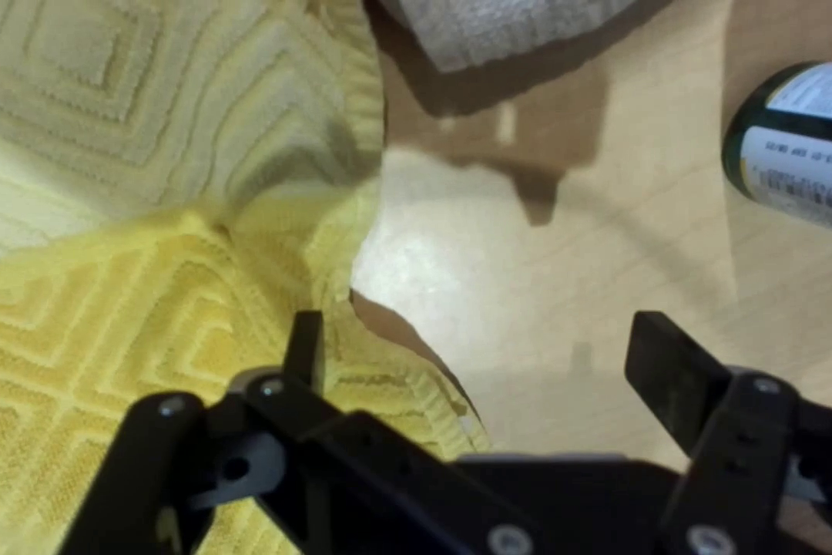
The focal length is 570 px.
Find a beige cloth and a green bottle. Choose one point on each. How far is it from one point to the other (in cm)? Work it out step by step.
Beige cloth: pixel (505, 23), depth: about 15.0 cm
Green bottle: pixel (810, 150), depth: about 16.6 cm
Gap across the image: about 9.8 cm
Depth gap = 16.6 - 15.0 = 1.6 cm
Distance = sqrt(gap across the image^2 + depth gap^2) = sqrt(9.8^2 + 1.6^2) = 9.9 cm
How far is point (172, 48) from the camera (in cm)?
15.8
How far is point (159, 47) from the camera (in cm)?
15.8
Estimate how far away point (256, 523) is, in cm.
22.6
